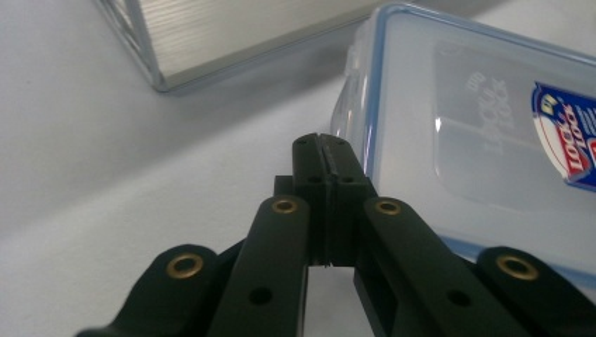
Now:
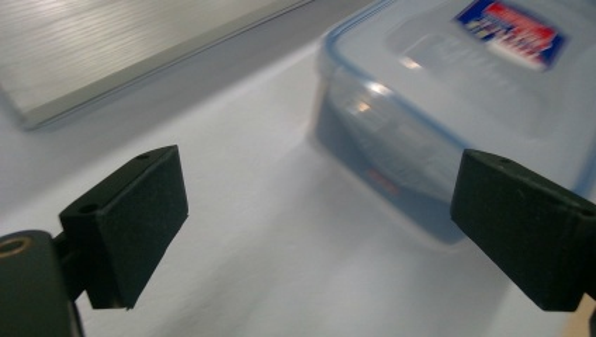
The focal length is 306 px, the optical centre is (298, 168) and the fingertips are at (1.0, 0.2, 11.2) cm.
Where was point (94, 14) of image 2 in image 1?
out of view
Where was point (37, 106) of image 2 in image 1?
[178, 71]
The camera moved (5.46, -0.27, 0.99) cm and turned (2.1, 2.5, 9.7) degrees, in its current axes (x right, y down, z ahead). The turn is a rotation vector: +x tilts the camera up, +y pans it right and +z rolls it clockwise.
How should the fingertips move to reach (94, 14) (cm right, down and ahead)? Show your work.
In image 1: out of view, so can't triangulate
Depth by eye ≈ 20.6 cm
Right of the camera = (x - centre x) · depth / focal length = (94 - 298) · 20.6 / 306 = -13.7 cm
Down from the camera = (y - centre y) · depth / focal length = (14 - 168) · 20.6 / 306 = -10.4 cm
Offset = (right, down, depth) - fingertips = (-13.7, -10.4, 20.6) - (1.0, 0.2, 11.2) = (-14.7, -10.6, 9.4) cm
If I closed now, would that point be between the fingertips? no
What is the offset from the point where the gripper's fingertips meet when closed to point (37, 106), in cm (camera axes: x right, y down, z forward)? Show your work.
In image 1: (178, 71)
Lens distortion: small
Corrected for the turn = (178, 71) rotated by (-2.1, -2.5, -9.7) degrees = (150, 104)
Disparity in x = 150 - 37 = 113 px
Pixels from centre = 150 - 298 = -148 px
Depth = (focal length · move right - pixels from centre · move ahead) / disparity = (306 · 5.46 - (-148) · 0.99) / 113 = (1670.76 - (-146.52)) / 113 = 1817.28 / 113 = 16.1 cm
Right of the camera ≈ -13.9 cm
Down from the camera ≈ -3.3 cm
Offset = (right, down, depth) - fingertips = (-13.9, -3.3, 16.1) - (1.0, 0.2, 11.2) = (-14.9, -3.5, 4.9) cm
If I closed now, would that point be between the fingertips? no
